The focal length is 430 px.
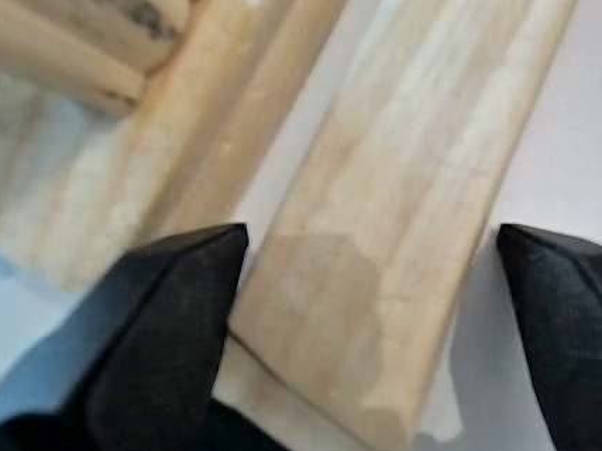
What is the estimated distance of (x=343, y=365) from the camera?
8.5cm

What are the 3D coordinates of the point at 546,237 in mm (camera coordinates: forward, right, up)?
(79, 48, -2)

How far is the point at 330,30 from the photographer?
13.0 cm

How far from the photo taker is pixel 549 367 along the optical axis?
0.072m

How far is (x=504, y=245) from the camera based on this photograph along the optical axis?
95 mm

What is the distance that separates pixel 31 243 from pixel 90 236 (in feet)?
0.052

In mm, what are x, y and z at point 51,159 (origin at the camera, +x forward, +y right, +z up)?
(115, -61, 16)

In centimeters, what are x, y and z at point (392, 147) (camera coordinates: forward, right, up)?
(9.4, 2.1, 1.8)

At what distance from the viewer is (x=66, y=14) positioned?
3.46 inches

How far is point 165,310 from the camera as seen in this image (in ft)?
0.231

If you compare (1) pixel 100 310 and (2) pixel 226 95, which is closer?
(1) pixel 100 310

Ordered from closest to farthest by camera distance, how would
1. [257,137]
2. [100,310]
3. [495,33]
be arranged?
[100,310] < [495,33] < [257,137]

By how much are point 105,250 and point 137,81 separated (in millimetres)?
41

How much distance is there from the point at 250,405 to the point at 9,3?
85 millimetres

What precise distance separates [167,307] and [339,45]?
95 mm

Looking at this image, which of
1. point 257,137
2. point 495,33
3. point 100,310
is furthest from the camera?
point 257,137

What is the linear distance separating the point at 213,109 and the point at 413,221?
2.24 inches

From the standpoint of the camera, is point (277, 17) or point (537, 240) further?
point (277, 17)

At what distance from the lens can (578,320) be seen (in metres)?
0.062

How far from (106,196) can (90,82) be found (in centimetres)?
2.6

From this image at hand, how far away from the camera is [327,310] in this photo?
0.295 feet

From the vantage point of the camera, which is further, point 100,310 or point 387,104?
point 387,104

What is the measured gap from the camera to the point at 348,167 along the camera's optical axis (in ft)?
0.316
